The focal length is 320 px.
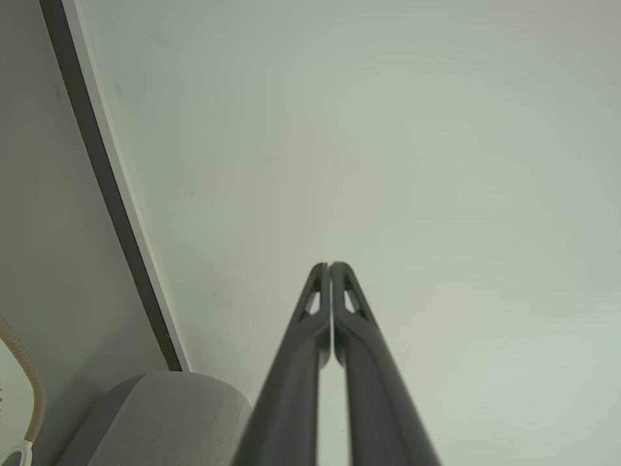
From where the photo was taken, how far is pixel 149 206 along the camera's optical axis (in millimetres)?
696

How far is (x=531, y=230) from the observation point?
0.65m

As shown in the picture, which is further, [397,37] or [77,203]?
[77,203]

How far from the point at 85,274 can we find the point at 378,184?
62.1 cm

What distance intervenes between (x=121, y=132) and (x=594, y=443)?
5.642ft

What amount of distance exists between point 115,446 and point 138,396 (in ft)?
0.33

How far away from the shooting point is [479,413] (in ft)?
3.13

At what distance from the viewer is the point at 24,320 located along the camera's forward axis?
1.667ft

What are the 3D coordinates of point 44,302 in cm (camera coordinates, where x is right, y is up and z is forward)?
(-46.6, -12.2, 54.7)

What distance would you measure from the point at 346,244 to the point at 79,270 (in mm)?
546

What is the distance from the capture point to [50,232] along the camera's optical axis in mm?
564

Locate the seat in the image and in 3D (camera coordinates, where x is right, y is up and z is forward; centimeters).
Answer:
(167,415), at (-27.0, -34.6, 58.3)

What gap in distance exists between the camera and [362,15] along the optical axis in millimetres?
503

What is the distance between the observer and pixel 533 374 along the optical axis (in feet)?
2.79

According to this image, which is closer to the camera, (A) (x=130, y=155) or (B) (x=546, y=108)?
(B) (x=546, y=108)

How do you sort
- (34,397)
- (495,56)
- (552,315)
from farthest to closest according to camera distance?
(552,315) > (495,56) > (34,397)

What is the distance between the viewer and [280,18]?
514 mm

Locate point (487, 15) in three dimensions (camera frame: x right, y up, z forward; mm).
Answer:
(281, 346, 486)
